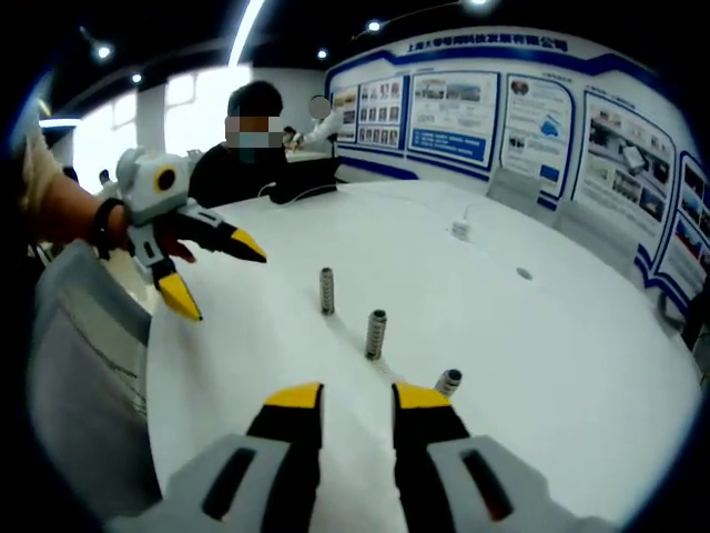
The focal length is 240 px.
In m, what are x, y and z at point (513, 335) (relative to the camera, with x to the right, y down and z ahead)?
(0.195, 0.078, 0.242)

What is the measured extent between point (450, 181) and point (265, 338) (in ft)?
8.494

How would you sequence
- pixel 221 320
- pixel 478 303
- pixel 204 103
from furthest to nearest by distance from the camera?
pixel 204 103 → pixel 478 303 → pixel 221 320

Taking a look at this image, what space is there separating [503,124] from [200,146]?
15.085 ft

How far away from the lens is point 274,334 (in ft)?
0.770

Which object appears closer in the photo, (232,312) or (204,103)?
(232,312)

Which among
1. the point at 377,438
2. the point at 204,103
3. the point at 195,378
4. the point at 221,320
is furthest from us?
the point at 204,103

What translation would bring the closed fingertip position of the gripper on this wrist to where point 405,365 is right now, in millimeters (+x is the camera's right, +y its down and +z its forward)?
(41, 28, 87)

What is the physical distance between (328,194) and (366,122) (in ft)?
10.609

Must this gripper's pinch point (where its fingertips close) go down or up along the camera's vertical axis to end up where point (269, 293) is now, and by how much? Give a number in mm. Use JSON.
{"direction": "up", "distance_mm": 36}

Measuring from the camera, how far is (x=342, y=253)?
38.9 cm

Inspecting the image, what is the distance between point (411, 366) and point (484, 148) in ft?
7.746

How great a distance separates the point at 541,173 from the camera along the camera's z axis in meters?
1.385

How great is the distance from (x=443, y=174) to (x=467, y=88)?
107.4 centimetres

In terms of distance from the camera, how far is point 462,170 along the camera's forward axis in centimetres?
211.8

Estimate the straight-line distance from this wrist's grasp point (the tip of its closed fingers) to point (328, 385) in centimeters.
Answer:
8.1

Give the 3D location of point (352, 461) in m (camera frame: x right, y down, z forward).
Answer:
(-0.005, 0.139, 0.132)

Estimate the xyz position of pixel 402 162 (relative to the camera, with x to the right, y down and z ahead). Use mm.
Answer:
(579, -1493, 2839)

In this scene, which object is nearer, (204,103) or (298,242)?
(298,242)

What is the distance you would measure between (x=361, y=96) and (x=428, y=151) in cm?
175.8

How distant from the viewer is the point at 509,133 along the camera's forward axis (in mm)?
1488

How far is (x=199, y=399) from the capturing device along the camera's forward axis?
0.154 metres

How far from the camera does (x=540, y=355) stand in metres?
0.211

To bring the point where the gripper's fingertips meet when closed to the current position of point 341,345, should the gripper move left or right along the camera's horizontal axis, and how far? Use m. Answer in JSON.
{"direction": "left", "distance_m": 0.022}

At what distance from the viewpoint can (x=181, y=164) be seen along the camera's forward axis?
177 mm

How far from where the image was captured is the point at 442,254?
1.338 ft

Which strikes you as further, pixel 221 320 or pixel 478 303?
pixel 478 303
